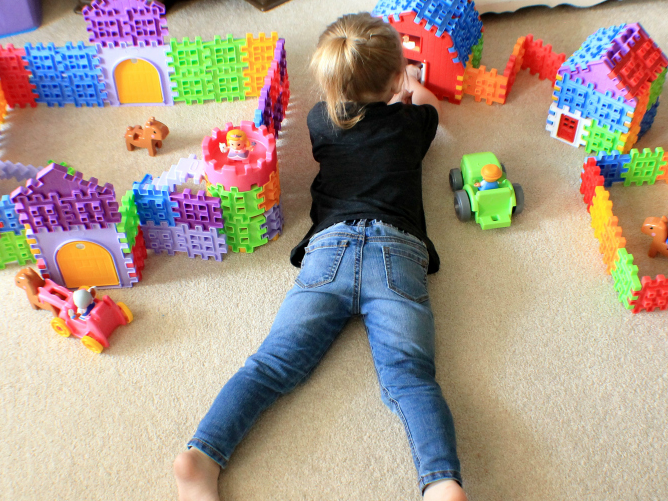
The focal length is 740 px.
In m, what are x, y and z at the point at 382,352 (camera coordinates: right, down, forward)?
(0.09, 0.19, 1.36)

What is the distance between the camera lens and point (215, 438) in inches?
49.7

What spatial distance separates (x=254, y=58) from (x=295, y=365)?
0.94 metres

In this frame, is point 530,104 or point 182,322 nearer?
point 182,322

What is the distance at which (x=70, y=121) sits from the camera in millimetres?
1974

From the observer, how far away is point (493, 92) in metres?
1.98

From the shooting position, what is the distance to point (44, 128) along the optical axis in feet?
6.42

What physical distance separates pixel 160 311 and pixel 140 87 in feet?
2.38

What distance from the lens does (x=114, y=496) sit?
1.26m

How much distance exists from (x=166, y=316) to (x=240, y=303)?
0.50 feet

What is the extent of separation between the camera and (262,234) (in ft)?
5.37

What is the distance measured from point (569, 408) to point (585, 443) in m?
0.07

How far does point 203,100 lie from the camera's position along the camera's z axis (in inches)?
79.1

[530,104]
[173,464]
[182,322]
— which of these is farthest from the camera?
[530,104]

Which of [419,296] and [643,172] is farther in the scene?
[643,172]

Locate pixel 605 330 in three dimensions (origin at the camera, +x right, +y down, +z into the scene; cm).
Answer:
(54, 16, 148)

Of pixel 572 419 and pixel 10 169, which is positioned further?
pixel 10 169

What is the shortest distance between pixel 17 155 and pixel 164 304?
67cm

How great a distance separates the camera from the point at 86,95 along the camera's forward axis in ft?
6.54

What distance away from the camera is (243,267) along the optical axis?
1.62 metres

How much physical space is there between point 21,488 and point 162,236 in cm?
58

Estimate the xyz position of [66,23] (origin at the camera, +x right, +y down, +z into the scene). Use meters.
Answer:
(-0.83, -0.71, 2.31)

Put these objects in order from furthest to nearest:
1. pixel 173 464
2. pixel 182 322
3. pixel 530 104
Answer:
pixel 530 104 > pixel 182 322 > pixel 173 464
